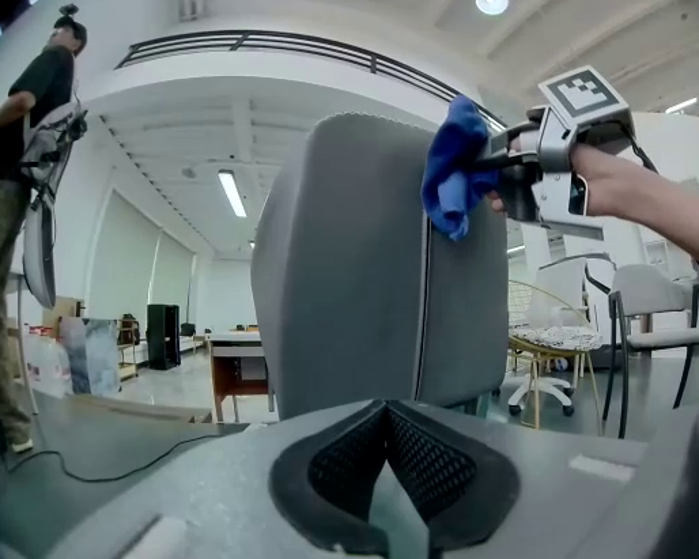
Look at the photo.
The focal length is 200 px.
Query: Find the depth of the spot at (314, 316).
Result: 0.217m
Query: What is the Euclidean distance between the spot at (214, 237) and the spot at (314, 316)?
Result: 6.062m
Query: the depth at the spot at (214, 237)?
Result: 5.023m
